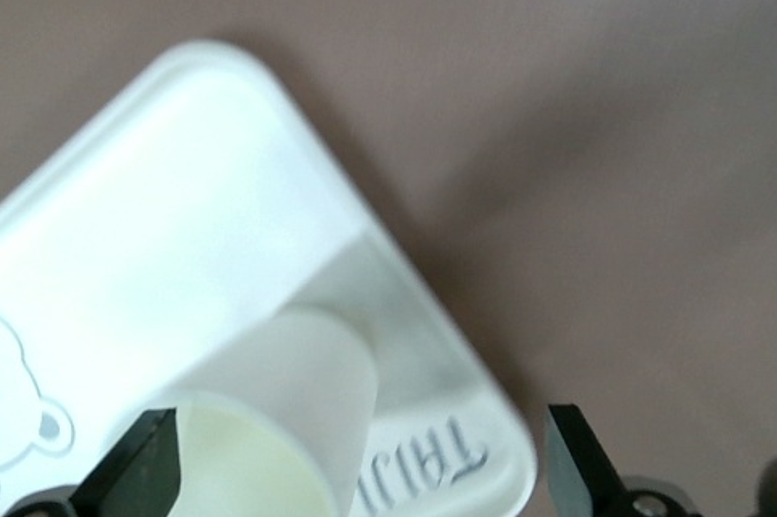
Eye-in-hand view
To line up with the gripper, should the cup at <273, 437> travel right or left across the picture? Right.
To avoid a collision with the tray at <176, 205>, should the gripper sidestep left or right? Right.
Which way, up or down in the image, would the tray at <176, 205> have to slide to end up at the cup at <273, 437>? Down.
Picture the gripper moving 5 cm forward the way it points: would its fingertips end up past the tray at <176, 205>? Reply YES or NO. NO.
